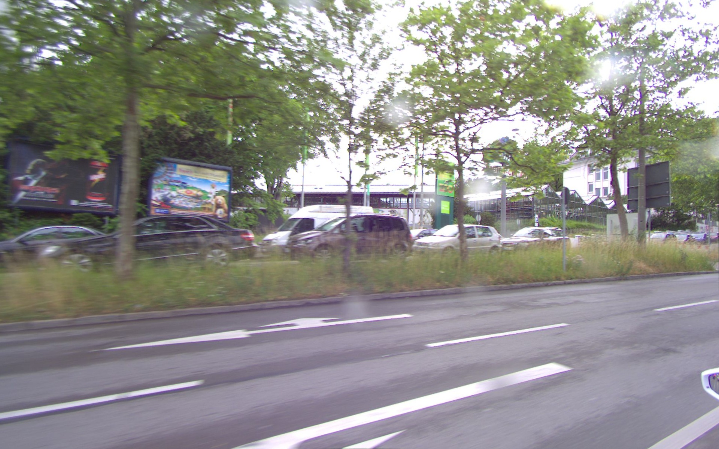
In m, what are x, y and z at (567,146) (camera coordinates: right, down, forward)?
(10.28, -3.92, 18.51)

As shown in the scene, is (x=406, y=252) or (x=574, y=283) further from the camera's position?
(x=574, y=283)

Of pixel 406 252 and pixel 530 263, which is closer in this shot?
pixel 406 252

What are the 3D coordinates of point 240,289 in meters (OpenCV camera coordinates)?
(-2.60, 1.29, 7.91)

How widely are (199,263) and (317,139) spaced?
404 centimetres

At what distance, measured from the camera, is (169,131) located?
17420 mm

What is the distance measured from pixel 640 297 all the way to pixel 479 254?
436cm

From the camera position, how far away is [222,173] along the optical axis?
19.6 meters

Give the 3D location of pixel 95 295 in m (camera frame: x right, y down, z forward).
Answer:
(-4.87, 1.19, 6.73)

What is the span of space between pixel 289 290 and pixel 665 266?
1607cm

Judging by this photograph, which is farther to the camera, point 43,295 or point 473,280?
point 473,280

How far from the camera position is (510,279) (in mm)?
11083

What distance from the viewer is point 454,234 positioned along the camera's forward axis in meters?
11.3

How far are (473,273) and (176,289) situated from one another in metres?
7.83

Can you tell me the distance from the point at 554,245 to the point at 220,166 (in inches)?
635

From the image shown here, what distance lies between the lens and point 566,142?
56.0ft

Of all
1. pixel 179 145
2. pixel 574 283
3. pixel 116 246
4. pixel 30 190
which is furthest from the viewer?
pixel 179 145

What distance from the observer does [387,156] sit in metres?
13.1

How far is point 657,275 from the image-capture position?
545 inches

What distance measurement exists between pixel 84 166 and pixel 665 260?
25705 mm

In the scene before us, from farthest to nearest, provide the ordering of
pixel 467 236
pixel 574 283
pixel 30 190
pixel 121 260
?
1. pixel 30 190
2. pixel 467 236
3. pixel 574 283
4. pixel 121 260

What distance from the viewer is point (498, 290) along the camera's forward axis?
1007 cm

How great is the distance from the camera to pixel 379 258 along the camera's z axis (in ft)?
34.0
